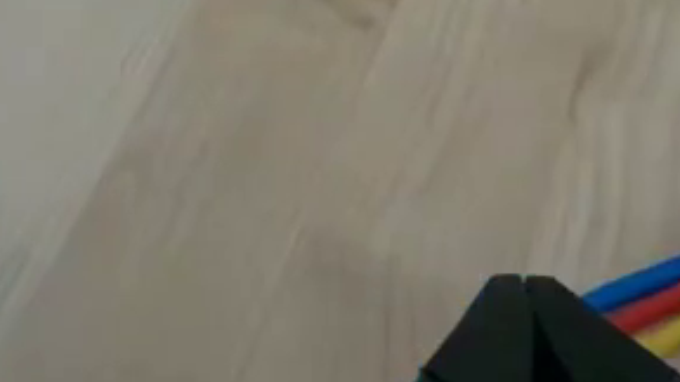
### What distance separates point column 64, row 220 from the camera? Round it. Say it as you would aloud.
six inches

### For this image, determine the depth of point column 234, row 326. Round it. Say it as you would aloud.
six inches

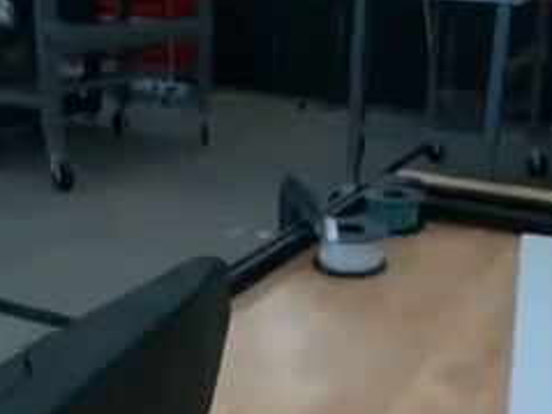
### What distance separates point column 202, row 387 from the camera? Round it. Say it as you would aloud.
four inches

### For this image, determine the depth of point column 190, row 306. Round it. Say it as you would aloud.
four inches

